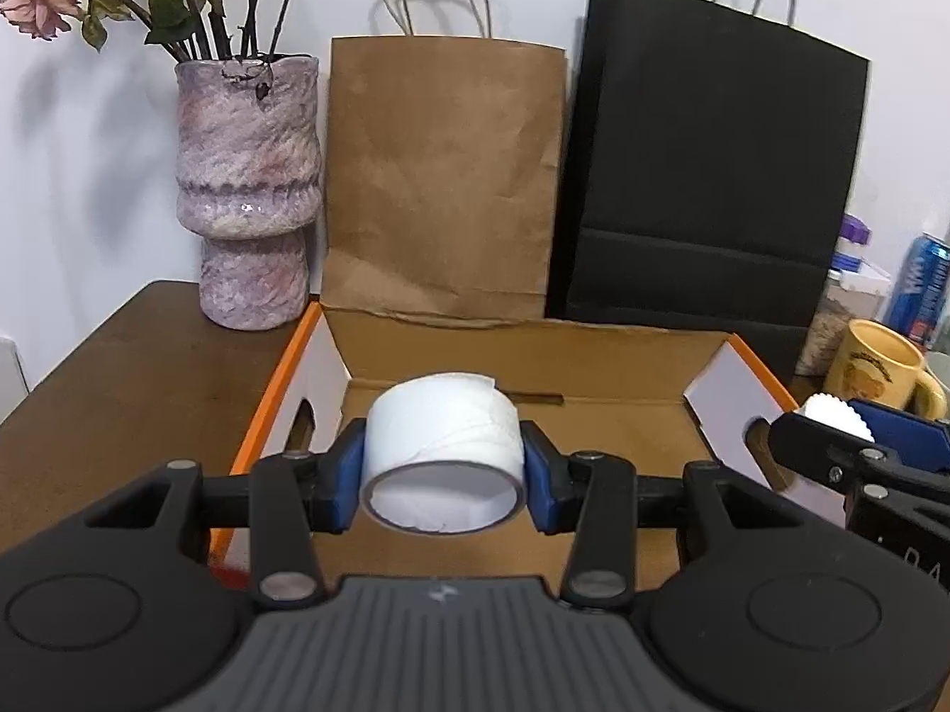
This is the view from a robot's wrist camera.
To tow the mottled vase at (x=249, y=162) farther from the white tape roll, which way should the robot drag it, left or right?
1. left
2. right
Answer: 1
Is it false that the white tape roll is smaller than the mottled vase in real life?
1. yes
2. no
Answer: 2
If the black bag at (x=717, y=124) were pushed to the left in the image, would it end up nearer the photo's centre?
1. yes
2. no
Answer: 1
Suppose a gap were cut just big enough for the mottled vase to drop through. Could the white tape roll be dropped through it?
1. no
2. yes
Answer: 2
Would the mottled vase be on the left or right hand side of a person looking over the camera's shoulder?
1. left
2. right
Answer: 1
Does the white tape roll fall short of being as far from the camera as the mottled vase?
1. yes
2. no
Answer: 1
